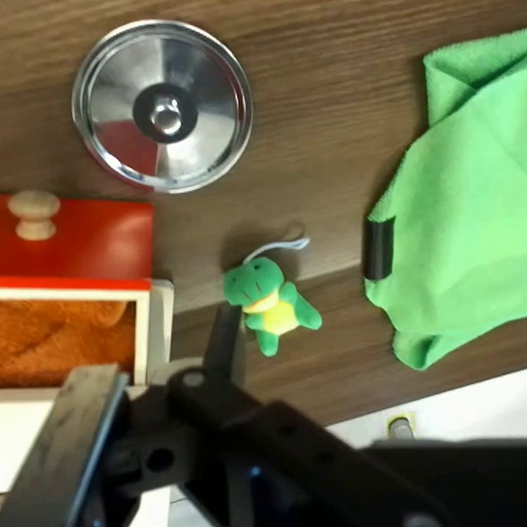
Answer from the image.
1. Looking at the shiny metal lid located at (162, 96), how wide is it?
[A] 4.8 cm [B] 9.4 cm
B
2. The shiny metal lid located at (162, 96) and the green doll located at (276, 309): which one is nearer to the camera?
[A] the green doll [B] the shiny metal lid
B
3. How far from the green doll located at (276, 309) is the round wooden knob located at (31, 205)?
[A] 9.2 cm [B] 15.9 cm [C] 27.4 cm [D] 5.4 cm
B
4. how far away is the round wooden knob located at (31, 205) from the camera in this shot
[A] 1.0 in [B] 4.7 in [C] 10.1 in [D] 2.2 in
C
